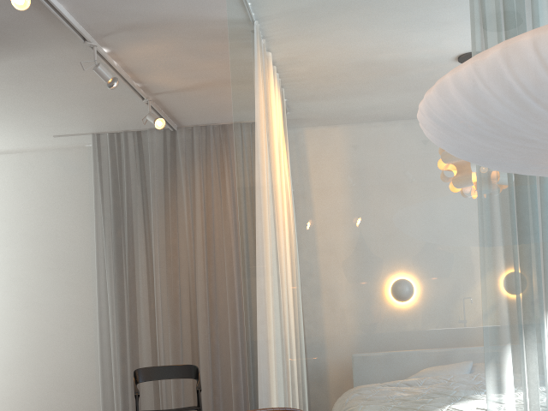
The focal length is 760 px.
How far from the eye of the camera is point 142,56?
16.6 ft

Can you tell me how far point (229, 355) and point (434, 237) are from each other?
133 inches

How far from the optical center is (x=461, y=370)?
327cm

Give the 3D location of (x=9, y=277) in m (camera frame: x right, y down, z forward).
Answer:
(-2.39, 0.67, 7.04)

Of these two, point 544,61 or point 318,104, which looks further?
point 318,104

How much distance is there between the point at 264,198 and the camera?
11.5ft

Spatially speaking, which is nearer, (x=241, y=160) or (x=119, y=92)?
(x=241, y=160)

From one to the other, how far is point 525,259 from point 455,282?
33 centimetres

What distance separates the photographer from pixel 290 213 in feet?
11.4

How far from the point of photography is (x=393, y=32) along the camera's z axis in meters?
3.54

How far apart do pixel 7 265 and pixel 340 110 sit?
4.58 metres

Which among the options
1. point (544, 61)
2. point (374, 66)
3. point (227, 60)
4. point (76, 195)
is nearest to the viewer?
point (544, 61)

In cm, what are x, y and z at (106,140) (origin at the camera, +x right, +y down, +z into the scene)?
(-144, -54, 677)

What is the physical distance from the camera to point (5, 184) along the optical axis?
7185mm

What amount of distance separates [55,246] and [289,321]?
418 cm

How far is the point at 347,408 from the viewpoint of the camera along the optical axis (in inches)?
130

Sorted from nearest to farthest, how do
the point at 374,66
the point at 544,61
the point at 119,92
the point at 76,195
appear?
1. the point at 544,61
2. the point at 374,66
3. the point at 119,92
4. the point at 76,195

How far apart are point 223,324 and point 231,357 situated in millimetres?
293

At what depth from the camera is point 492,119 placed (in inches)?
79.2

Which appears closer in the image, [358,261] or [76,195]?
[358,261]

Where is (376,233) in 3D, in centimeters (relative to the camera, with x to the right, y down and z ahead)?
(46, 12, 341)

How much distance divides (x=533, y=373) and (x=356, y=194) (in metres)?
1.12

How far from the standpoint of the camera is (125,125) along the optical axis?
6595 mm
